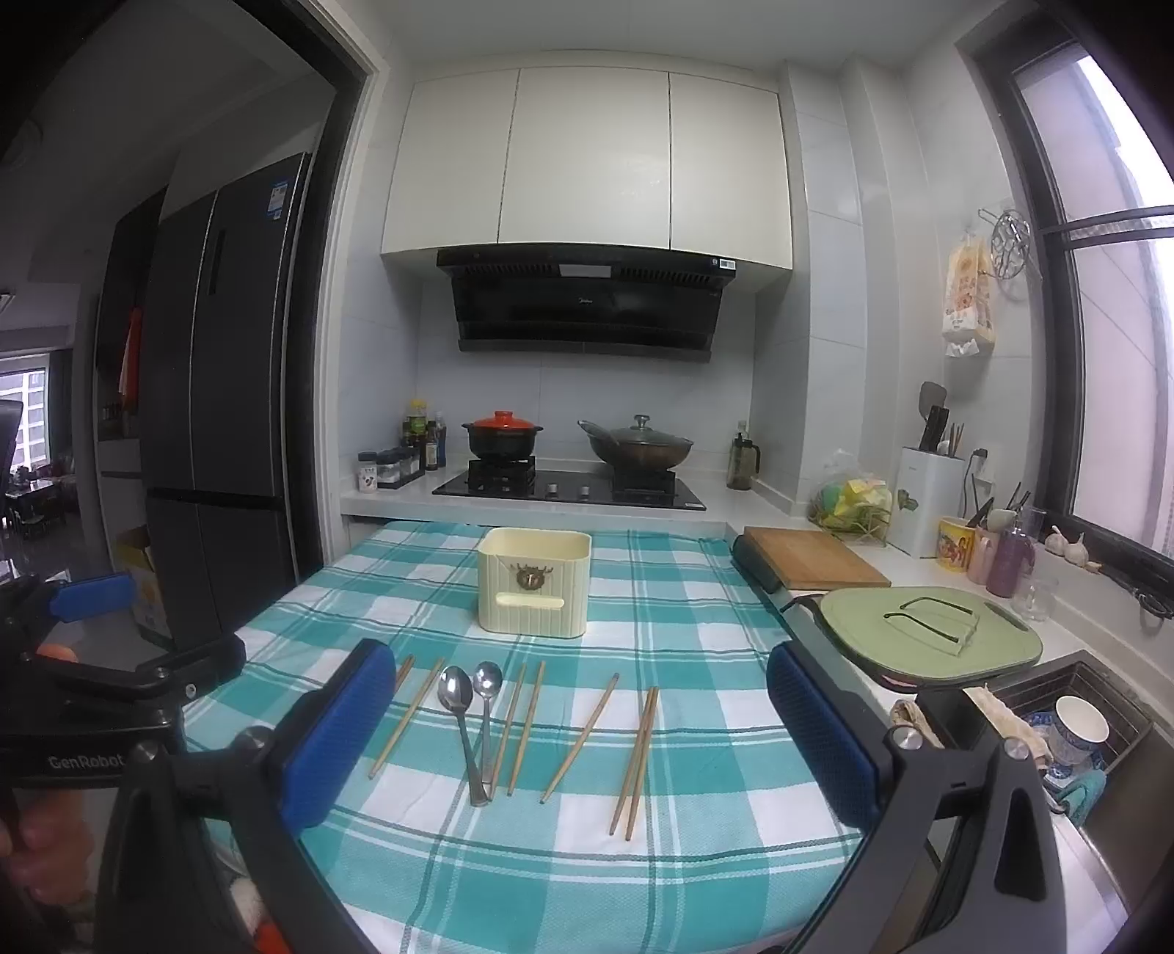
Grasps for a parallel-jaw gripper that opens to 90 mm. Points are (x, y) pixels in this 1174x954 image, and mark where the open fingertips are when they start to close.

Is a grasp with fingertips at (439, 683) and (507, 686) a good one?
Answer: Yes

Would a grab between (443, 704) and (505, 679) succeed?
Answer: Yes

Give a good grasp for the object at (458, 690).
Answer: [[434, 692], [506, 681]]

